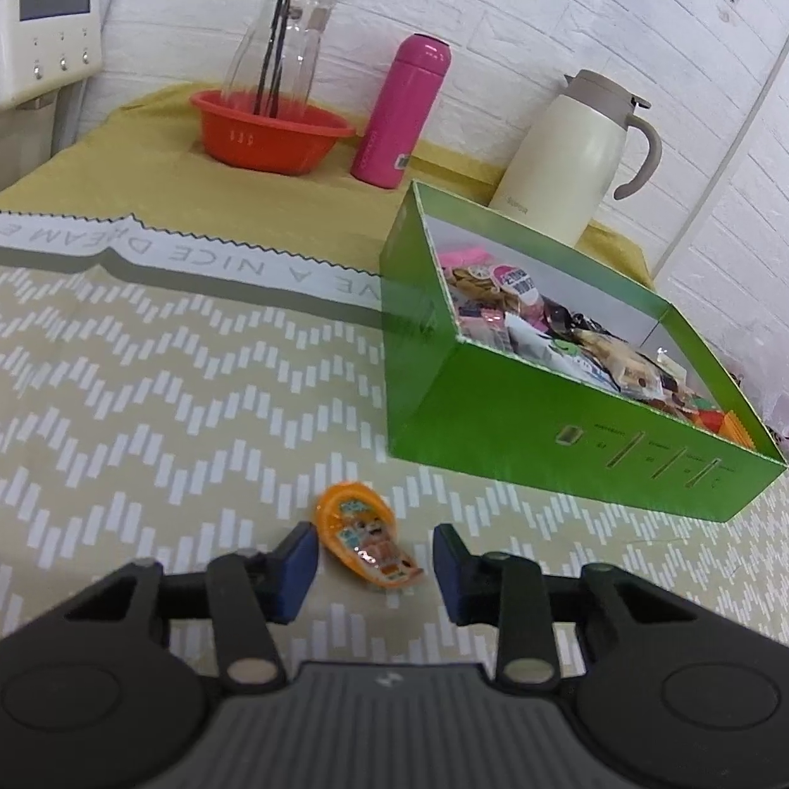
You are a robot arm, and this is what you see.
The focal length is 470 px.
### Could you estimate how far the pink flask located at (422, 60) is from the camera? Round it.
40 centimetres

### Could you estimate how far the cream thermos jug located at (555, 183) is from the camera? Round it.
50 centimetres

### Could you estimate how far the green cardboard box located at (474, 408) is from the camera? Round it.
19 centimetres

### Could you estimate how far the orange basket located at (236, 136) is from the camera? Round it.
38 centimetres

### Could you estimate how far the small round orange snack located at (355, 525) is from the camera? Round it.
17 centimetres

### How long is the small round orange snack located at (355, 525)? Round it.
4 centimetres

